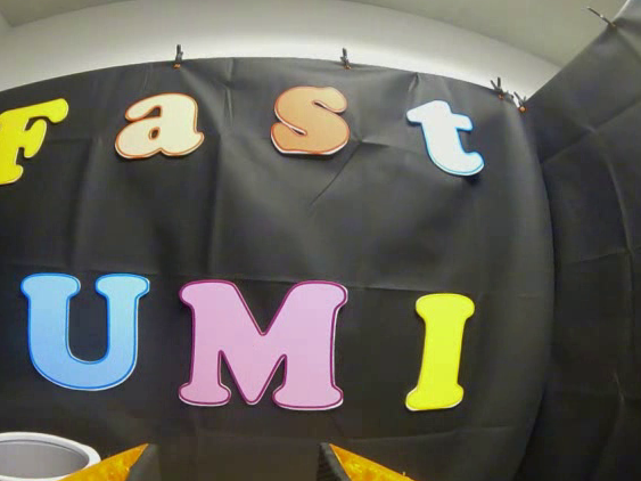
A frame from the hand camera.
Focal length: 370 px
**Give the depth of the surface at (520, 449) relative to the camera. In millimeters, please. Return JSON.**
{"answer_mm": 729}

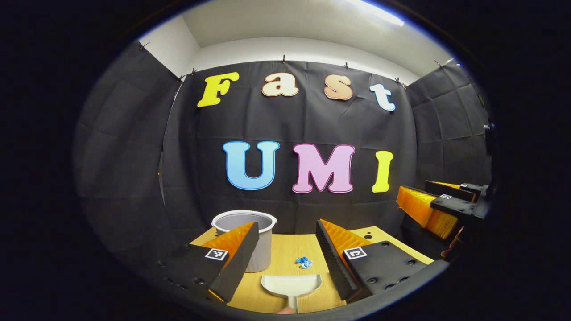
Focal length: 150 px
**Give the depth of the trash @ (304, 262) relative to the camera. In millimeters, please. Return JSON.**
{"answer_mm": 446}

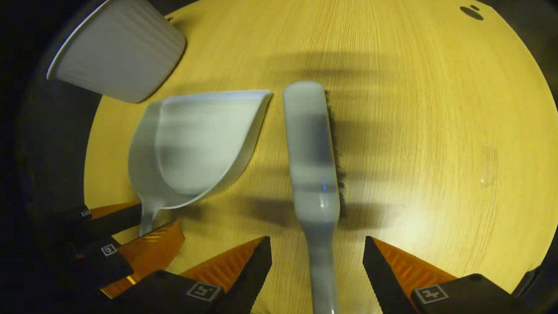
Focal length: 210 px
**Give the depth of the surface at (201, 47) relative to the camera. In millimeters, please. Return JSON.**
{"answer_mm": 249}

